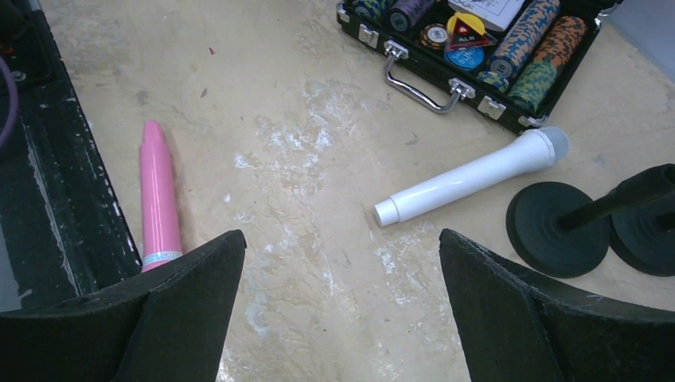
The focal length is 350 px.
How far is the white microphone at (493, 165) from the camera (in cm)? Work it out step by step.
Actual size: about 23.1 cm
Endpoints: (374, 209), (567, 138)
Size in the image = sqrt((567 - 374)^2 + (209 - 138)^2) = 206 px
Depth = focal length * actual size / size in the image = 350 * 23.1 / 206 = 39.2 cm
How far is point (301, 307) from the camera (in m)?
0.352
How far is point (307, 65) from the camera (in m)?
0.460
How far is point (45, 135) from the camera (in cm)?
40.7
